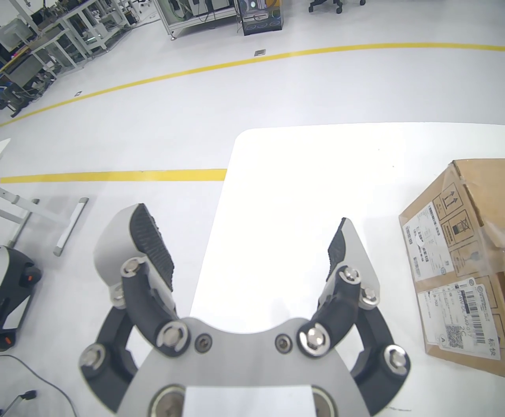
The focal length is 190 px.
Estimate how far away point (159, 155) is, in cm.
152.3
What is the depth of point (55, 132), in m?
2.137
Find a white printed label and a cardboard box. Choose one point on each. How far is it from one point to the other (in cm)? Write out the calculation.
White printed label: pixel (430, 260), depth ≈ 26.1 cm
Cardboard box: pixel (440, 223), depth ≈ 24.2 cm
Offset in the image plane ≈ 5.5 cm
Depth offset = 26.1 − 24.2 = 1.9 cm
Total distance = √(offset in the image plane² + depth offset²) = √(5.5² + 1.9²) = 5.8 cm
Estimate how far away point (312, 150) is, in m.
0.474
